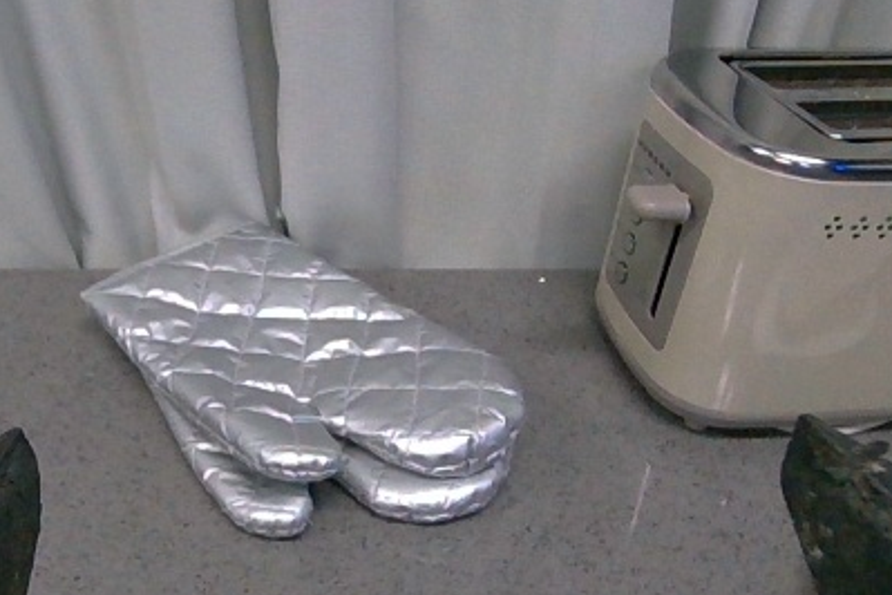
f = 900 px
Question: Relative to the gripper, how far over to the left or right is the toaster, in centimeters? No need to be exact. Tell me briefly.
Answer: Close to 24 centimetres right.

Question: Tool tip moves 57 centimetres along its heading. Still short of the toaster afterwards? (yes/no)
Answer: no

